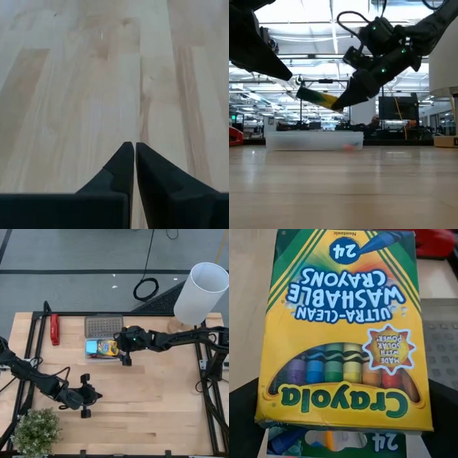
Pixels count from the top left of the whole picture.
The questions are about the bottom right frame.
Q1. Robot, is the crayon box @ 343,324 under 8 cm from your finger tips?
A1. Yes

